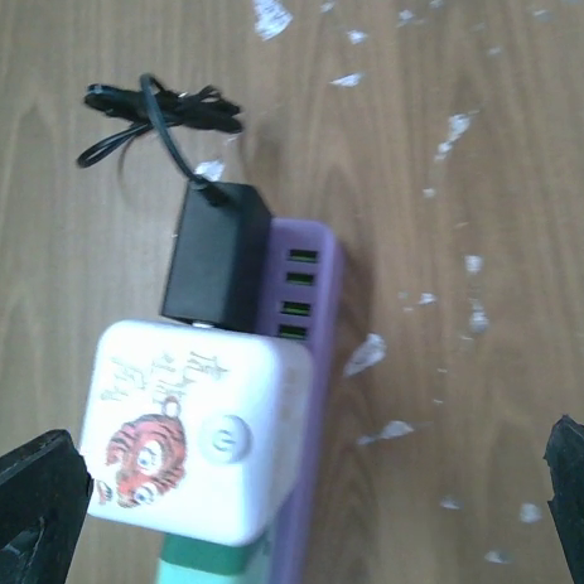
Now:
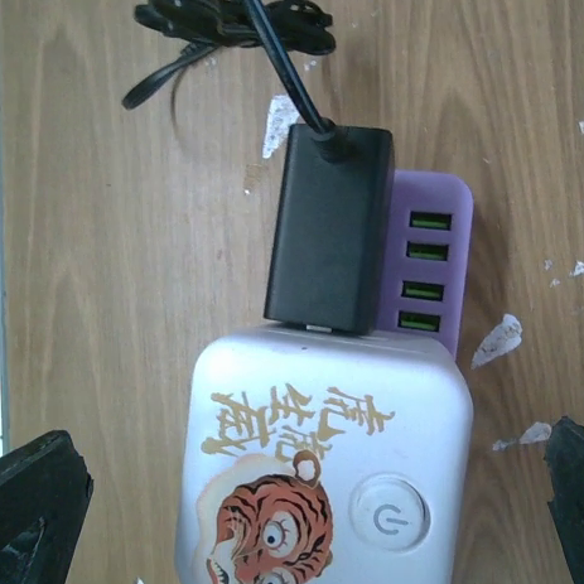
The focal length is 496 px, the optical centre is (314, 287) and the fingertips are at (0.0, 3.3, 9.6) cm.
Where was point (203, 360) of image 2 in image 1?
[107, 335]
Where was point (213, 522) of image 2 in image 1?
[104, 452]
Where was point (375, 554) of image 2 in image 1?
[213, 467]
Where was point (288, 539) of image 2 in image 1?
[155, 460]
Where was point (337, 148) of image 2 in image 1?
[212, 195]
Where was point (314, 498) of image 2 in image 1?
[175, 430]
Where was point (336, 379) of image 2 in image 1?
[195, 346]
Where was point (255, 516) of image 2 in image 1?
[133, 445]
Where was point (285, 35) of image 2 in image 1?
[198, 119]
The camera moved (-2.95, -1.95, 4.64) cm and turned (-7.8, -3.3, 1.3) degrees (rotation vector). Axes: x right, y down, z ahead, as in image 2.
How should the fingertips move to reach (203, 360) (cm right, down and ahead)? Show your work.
In image 1: (107, 335)
Lens distortion: small
Without the rotation = (107, 335) rotated by (7.8, 3.3, -1.3) degrees = (141, 271)
Disparity in y = 271 - 360 = -89 px
Pixels from centre = 271 - 287 = -16 px
Depth = (focal length * move down - pixels from centre * move ahead) / disparity = (496 * (-1.95) - (-16) * 4.64) / (-89) = (-967.2 - (-74.24)) / (-89) = -892.96 / (-89) = 10.0 cm
Right of the camera = (x - centre x) * depth / focal length = (203 - 314) * 10.0 / 496 = -2.2 cm
Down from the camera = (y - centre y) * depth / focal length = (360 - 287) * 10.0 / 496 = 1.5 cm
Offset = (right, down, depth) - fingertips = (-2.2, 1.5, 10.0) - (0.0, 3.3, 9.6) = (-2.2, -1.8, 0.4) cm
Between the fingers? maybe
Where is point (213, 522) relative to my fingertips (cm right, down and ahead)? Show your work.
In image 1: (104, 452)
Lens distortion: small
Without the rotation = (104, 452) rotated by (7.8, 3.3, -1.3) degrees = (146, 381)
Disparity in y = 381 - 522 = -141 px
Pixels from centre = 381 - 287 = 94 px
Depth = (focal length * move down - pixels from centre * move ahead) / disparity = (496 * (-1.95) - 94 * 4.64) / (-141) = (-967.2 - 436.16) / (-141) = -1403.36 / (-141) = 10.0 cm
Right of the camera = (x - centre x) * depth / focal length = (213 - 314) * 10.0 / 496 = -2.0 cm
Down from the camera = (y - centre y) * depth / focal length = (522 - 287) * 10.0 / 496 = 4.7 cm
Offset = (right, down, depth) - fingertips = (-2.0, 4.7, 10.0) - (0.0, 3.3, 9.6) = (-2.0, 1.4, 0.4) cm
Between the fingers? maybe
